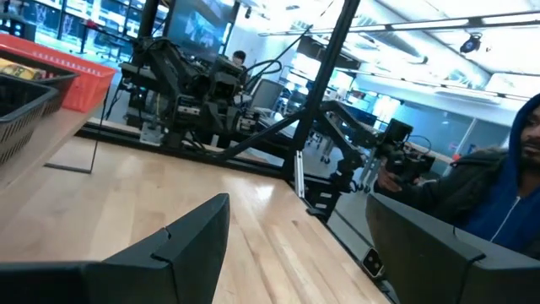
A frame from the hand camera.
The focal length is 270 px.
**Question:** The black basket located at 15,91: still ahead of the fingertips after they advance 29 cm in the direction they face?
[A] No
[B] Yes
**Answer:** A

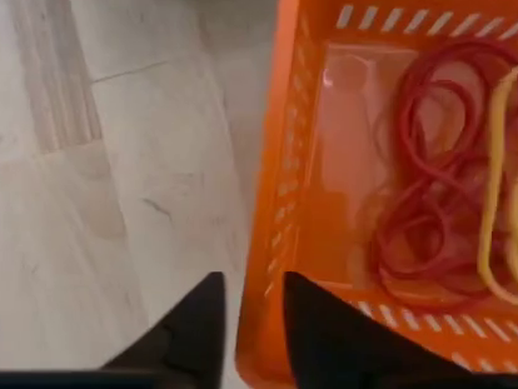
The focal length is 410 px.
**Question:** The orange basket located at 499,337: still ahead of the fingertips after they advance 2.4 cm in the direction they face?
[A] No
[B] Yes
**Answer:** A

